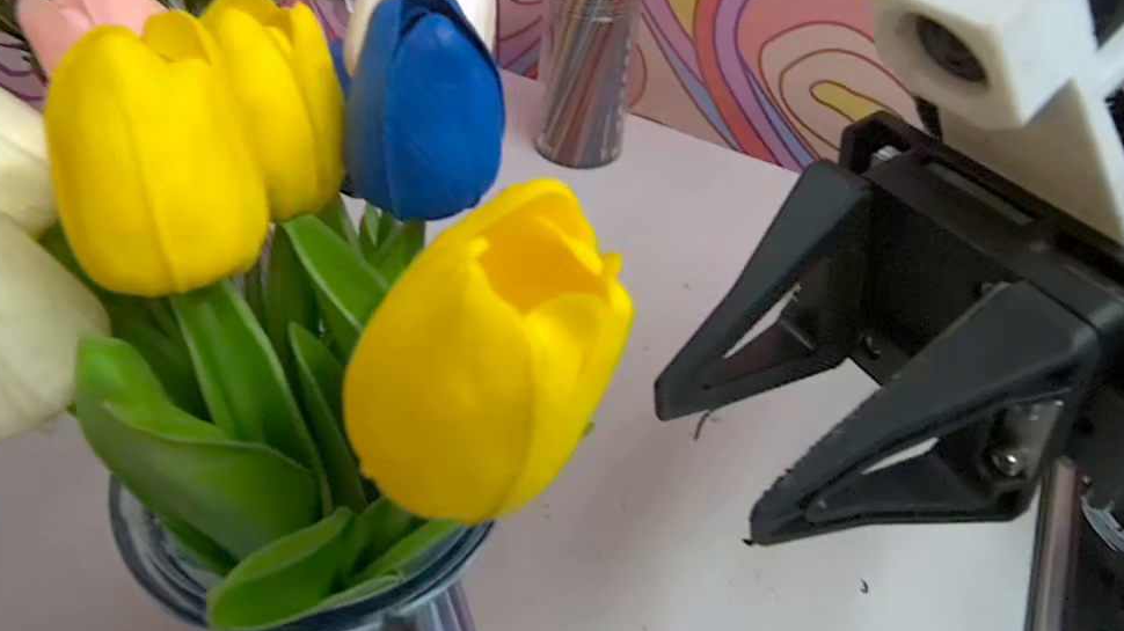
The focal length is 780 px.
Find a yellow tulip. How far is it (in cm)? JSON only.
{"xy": [487, 357], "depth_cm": 8.5}
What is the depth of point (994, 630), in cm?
40.4
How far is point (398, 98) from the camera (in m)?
0.144
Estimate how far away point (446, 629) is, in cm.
23.8
